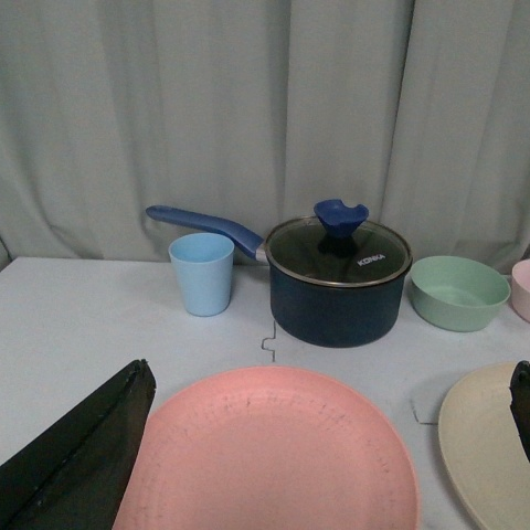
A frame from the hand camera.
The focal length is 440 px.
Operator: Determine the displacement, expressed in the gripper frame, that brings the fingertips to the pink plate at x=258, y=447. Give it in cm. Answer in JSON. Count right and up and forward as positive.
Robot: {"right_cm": -2.9, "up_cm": -25.4, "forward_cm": 17.7}
